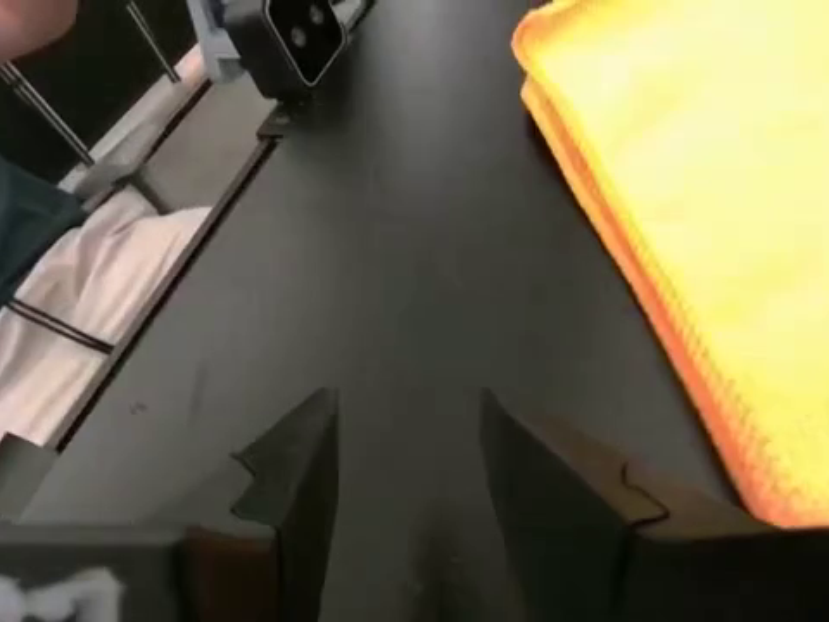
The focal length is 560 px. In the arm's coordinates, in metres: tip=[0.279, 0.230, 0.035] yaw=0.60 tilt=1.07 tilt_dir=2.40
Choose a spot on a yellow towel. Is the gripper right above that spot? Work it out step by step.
Yellow towel: pixel (715, 104)
Spot straight below the gripper: (461, 485)
Gap right in the image ≈ 0.092 m
Gap up in the image ≈ 0.101 m
Image right, in the arm's axes = (cos(yaw), sin(yaw)) = (cos(0.60), sin(0.60)) = (0.825, 0.565)
Image up, in the arm's axes = (-sin(yaw), cos(yaw)) = (-0.565, 0.825)
Move = gap right · image right + gap up · image up = 0.092 · (0.825, 0.565) + 0.101 · (-0.565, 0.825) = (0.019, 0.135) m
Goal = tip + move = (0.279, 0.230) + (0.019, 0.135) = (0.298, 0.365) m
Distance to move = √(0.019² + 0.135²) = 0.136 m
Lined up (within 0.02 m)? 0.136 ≥ 0.02, so no
